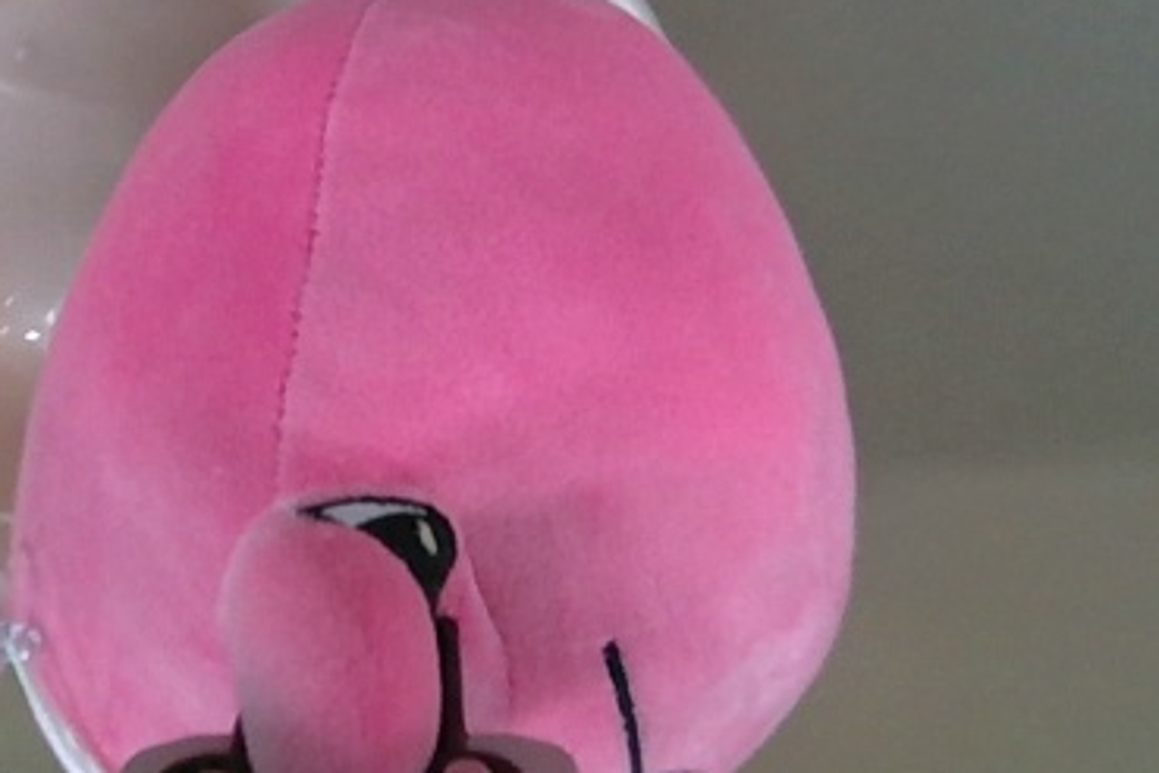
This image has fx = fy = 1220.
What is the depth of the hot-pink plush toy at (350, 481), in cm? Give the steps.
Physical size ≈ 13.4 cm
Endpoints: (30, 667), (786, 229)
Size in the image = sqrt((786 - 30)^2 + (667 - 229)^2) = 874 px
Distance = focal length * physical size / size in the image = 1220 * 13.4 / 874 = 18.7 cm
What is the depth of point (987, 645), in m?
0.506
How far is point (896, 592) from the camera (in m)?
0.506
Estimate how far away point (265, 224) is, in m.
0.182
